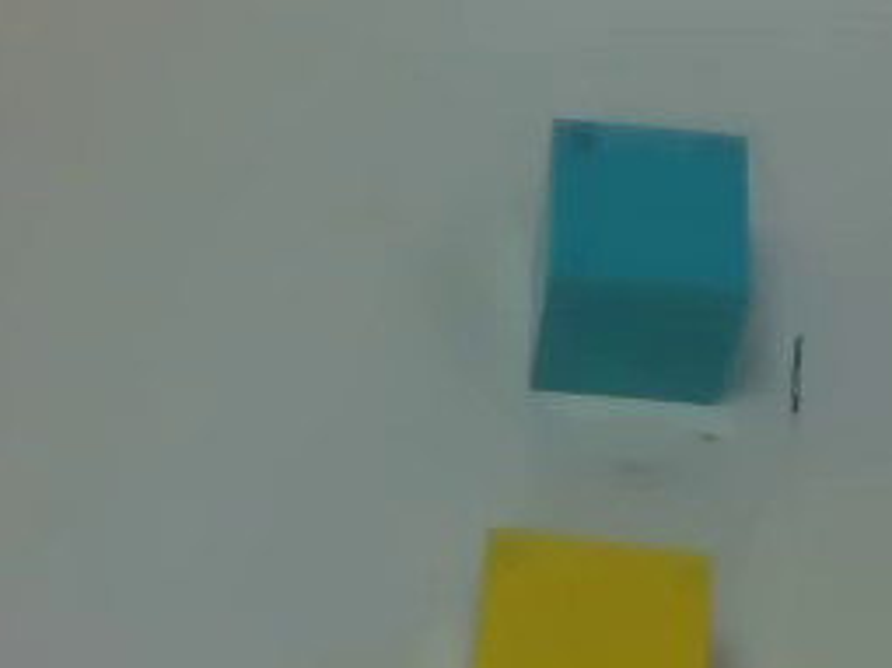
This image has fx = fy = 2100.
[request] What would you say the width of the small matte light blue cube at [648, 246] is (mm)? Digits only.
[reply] 40
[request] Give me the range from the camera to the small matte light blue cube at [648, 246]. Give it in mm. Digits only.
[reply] 411
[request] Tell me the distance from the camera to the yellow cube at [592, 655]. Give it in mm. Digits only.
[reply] 358
